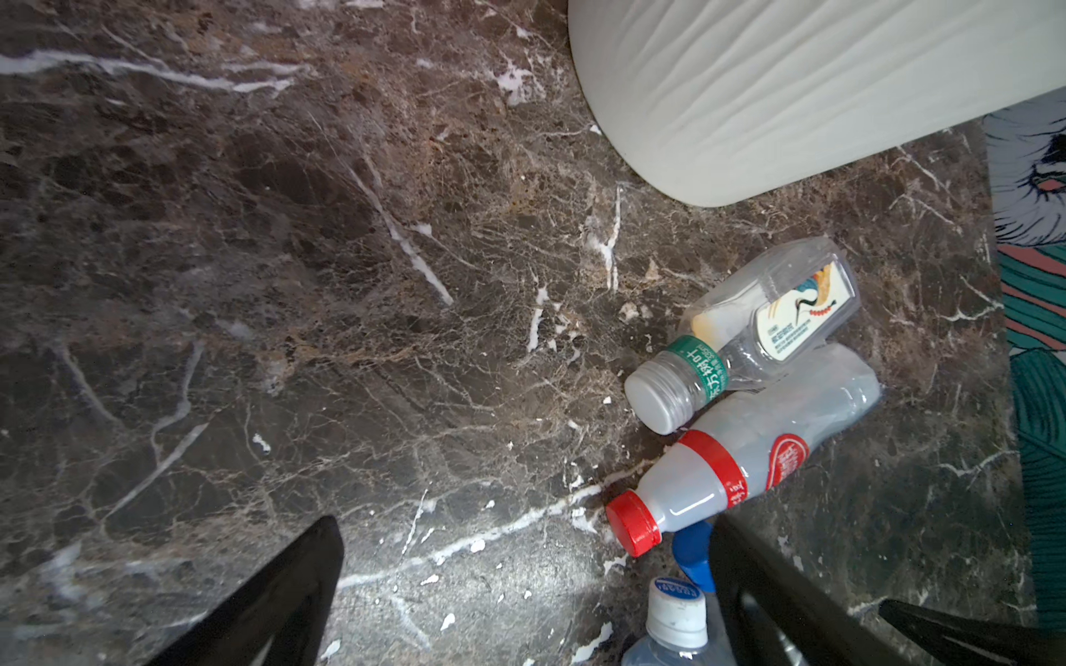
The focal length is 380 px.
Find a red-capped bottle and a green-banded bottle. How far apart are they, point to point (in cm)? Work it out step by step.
Red-capped bottle: pixel (739, 461), depth: about 22.1 cm
Green-banded bottle: pixel (750, 340), depth: about 22.3 cm
Difference in the image plane: about 6.7 cm
Depth difference = 22.3 - 22.1 = 0.2 cm
Distance = sqrt(difference in the image plane^2 + depth difference^2) = sqrt(6.7^2 + 0.2^2) = 6.7 cm
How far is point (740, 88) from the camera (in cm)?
18.6
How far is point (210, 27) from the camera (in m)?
0.180
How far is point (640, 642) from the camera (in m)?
0.220
